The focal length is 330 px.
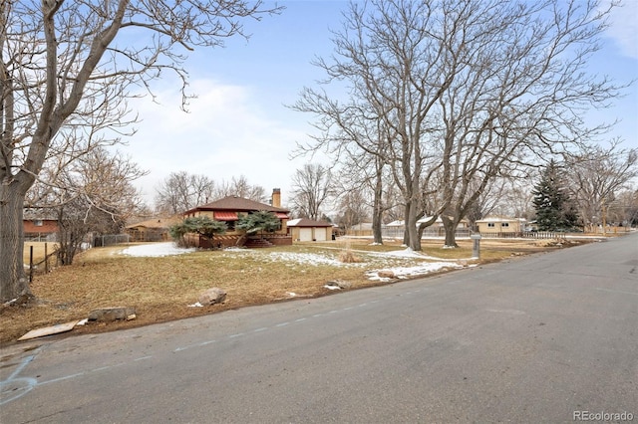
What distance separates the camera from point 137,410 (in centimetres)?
271

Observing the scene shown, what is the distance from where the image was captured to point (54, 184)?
7.30m

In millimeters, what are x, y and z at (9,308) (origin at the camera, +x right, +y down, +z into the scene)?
(-5883, 1828, 6363)

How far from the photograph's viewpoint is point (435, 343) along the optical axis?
13.6 ft

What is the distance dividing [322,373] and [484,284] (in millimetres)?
6950

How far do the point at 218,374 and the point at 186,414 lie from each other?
2.42 feet

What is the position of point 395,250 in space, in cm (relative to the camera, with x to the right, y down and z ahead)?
(518, 261, 2273)

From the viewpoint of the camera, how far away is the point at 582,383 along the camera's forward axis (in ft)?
9.96

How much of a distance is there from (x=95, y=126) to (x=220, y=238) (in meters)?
14.0

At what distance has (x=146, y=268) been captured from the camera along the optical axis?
12.7 meters

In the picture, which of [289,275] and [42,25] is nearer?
[42,25]

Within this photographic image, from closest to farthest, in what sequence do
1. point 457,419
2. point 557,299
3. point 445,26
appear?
point 457,419, point 557,299, point 445,26

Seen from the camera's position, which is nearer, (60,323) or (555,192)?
(60,323)

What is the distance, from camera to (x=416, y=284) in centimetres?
925

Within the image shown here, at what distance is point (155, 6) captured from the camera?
19.4ft

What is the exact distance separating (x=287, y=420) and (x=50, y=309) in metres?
6.52

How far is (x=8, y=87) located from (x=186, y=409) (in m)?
7.93

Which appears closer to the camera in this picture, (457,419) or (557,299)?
(457,419)

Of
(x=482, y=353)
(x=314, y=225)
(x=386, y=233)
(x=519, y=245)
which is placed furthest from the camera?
(x=386, y=233)

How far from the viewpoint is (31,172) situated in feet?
21.1

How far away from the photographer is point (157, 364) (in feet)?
12.1

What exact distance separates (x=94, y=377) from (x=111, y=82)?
7.17m

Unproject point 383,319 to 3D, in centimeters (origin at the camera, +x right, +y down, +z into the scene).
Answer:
(102, 172, 533)
